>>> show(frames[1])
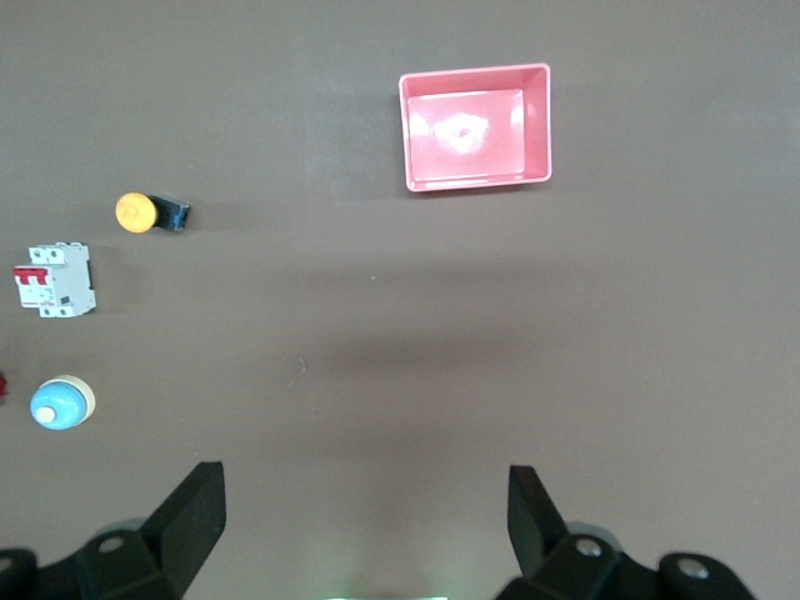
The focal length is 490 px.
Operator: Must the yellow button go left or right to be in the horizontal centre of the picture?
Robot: Right.
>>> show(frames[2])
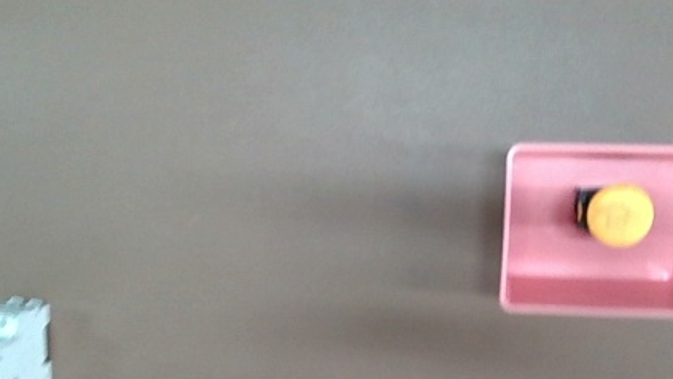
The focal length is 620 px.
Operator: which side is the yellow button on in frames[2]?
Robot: Right.
